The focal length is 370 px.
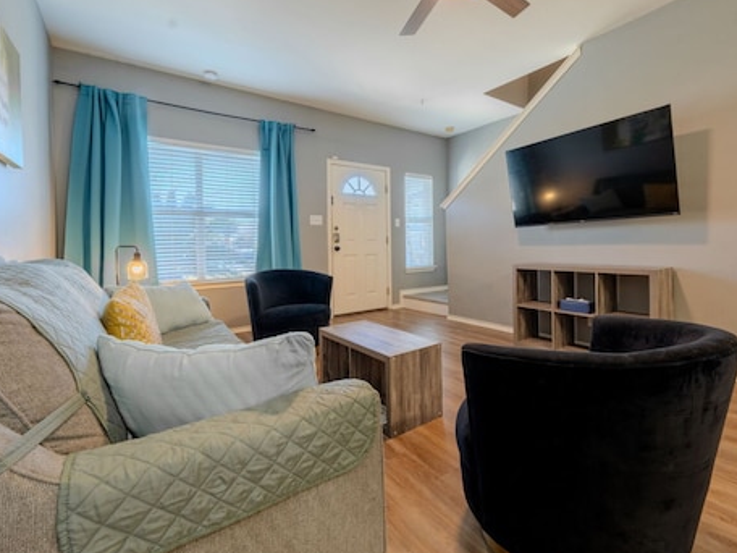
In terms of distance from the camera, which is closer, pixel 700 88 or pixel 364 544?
pixel 364 544

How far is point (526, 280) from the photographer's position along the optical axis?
3.51 m

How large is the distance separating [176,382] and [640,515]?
1.12 meters

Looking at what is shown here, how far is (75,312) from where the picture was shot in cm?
109

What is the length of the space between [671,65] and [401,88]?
2349 mm

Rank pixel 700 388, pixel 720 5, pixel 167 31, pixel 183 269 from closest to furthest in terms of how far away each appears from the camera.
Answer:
pixel 700 388, pixel 720 5, pixel 167 31, pixel 183 269

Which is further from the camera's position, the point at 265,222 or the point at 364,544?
the point at 265,222

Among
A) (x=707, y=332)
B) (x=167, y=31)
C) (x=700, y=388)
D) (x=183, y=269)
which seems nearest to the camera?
(x=700, y=388)

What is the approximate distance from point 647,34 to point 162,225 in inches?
177

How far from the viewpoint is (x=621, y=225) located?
2916 mm

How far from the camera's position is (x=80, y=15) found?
2.65 meters

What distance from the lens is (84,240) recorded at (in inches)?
129

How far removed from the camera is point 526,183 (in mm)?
3334

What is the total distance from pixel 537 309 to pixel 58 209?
14.0 ft

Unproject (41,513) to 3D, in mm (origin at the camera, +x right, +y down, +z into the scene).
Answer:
(-457, 327, 562)

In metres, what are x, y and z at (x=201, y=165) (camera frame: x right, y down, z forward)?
(-1.75, -1.18, 3.87)

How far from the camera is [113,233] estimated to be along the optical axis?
3.30 meters

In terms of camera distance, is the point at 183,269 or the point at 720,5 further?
the point at 183,269

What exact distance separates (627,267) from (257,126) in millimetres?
3827

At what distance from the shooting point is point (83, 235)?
325 centimetres

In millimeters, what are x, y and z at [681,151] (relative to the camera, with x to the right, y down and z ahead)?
(2258, -912, 2537)

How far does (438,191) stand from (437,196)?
8 centimetres

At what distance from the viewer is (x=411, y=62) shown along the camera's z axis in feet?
10.8
